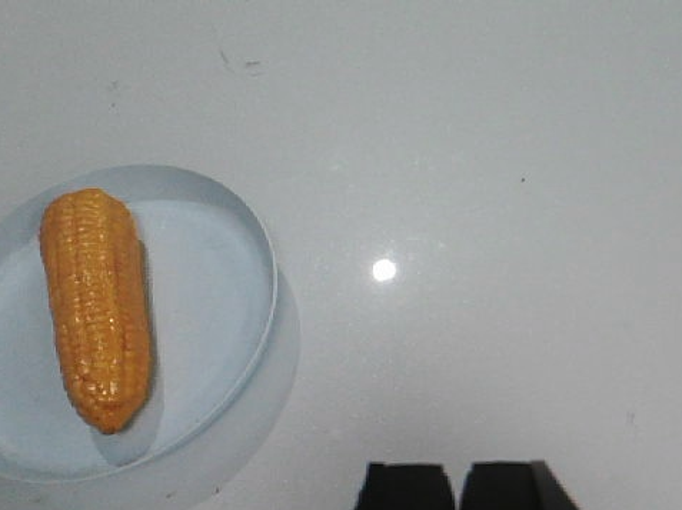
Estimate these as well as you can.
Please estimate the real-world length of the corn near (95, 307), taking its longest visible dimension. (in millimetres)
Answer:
It's about 131 mm long.
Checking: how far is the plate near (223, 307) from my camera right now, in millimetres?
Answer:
Around 381 mm.
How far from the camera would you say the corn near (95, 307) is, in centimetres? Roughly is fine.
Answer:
Somewhere near 34 cm.
